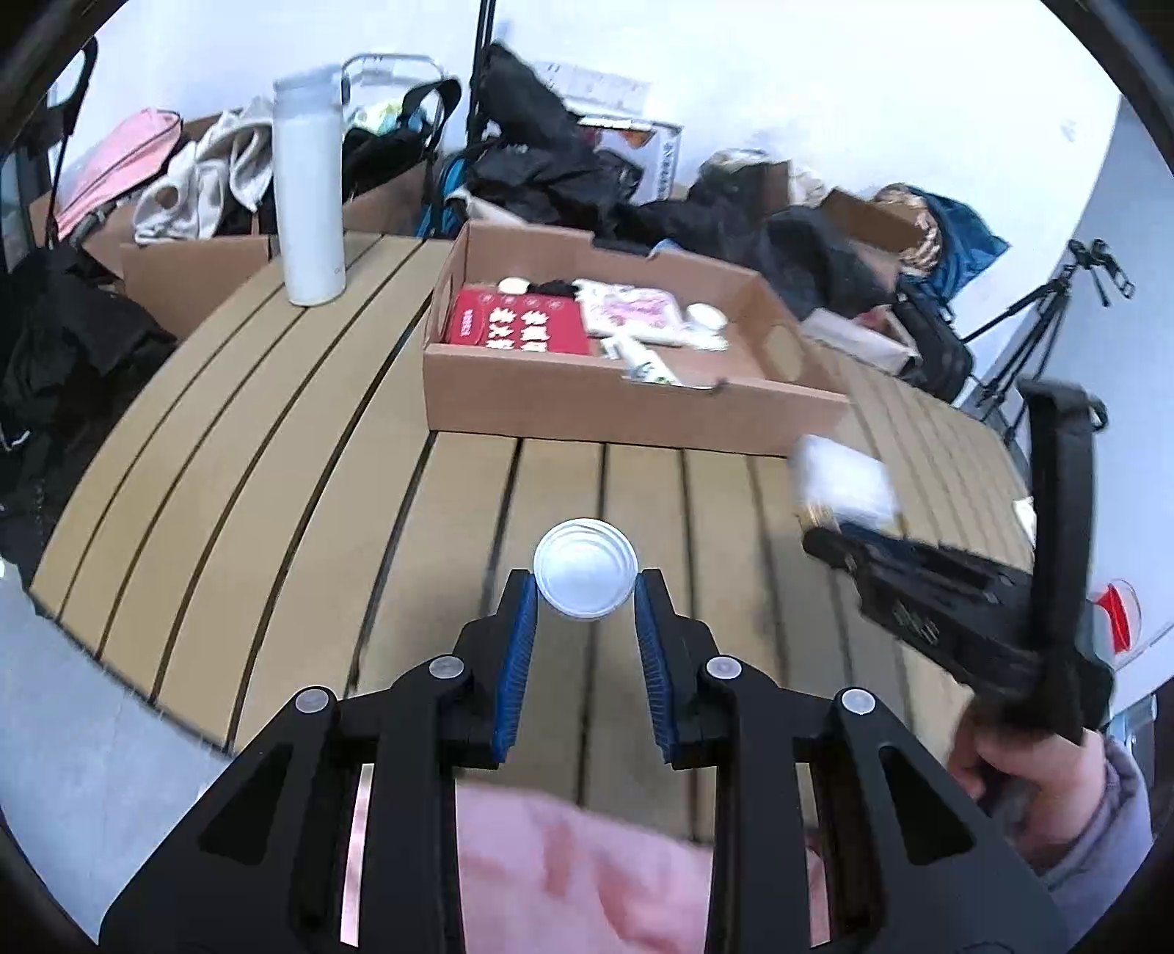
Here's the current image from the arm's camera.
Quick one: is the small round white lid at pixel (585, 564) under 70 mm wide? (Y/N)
Y
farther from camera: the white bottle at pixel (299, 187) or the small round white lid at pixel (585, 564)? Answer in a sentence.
Of the two, the white bottle at pixel (299, 187) and the small round white lid at pixel (585, 564), the farther is the white bottle.
